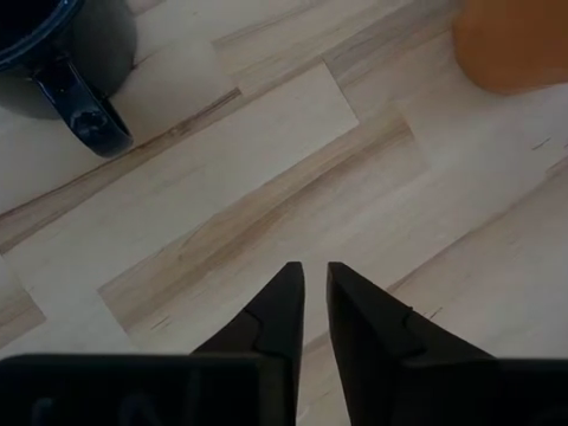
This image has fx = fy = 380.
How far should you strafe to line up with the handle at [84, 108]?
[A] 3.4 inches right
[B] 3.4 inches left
[B] 3.4 inches left
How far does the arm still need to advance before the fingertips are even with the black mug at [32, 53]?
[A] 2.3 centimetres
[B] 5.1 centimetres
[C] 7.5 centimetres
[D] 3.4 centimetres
[D] 3.4 centimetres
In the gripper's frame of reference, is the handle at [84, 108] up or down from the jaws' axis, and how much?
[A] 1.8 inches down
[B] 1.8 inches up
[B] 1.8 inches up
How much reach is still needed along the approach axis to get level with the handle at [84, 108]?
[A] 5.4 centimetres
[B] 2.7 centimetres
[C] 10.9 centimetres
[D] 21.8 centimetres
[A] 5.4 centimetres
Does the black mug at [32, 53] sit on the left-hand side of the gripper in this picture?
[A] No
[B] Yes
[B] Yes
